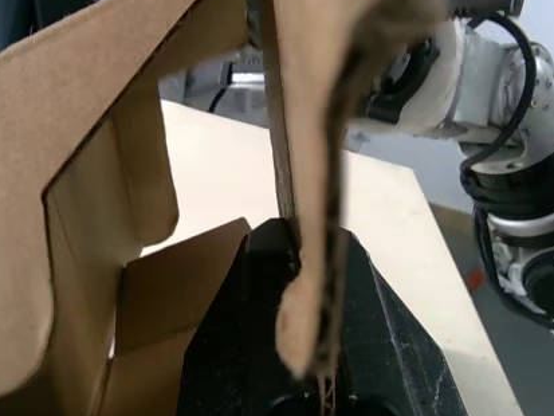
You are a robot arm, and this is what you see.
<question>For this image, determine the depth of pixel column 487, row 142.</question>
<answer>29.3 cm</answer>
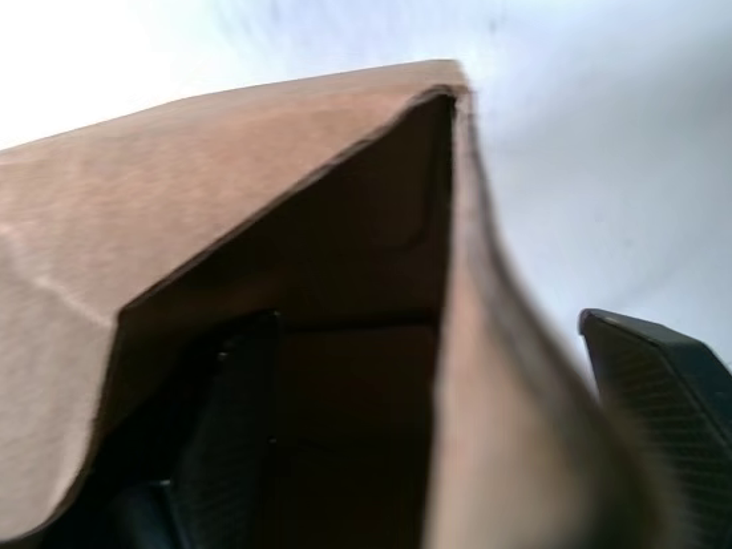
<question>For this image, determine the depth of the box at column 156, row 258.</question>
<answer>5.8 cm</answer>
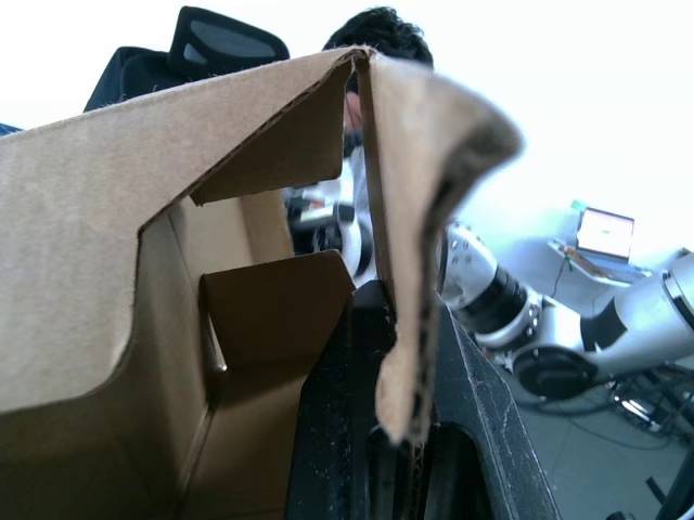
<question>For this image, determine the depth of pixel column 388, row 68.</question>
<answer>7.1 cm</answer>
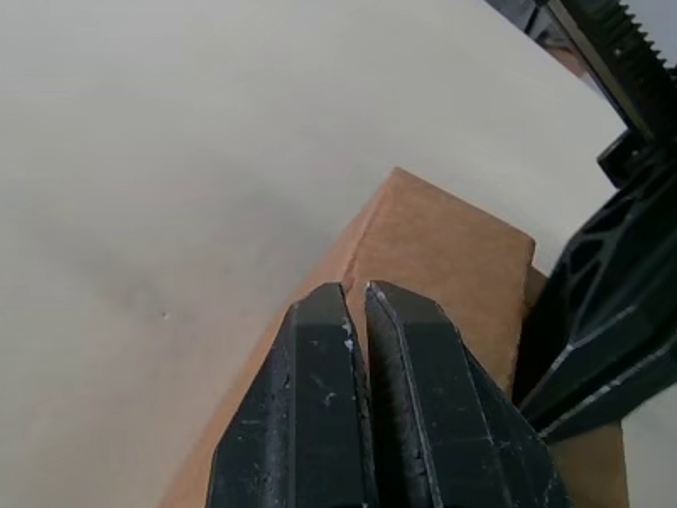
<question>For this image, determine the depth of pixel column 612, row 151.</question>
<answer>16.6 cm</answer>
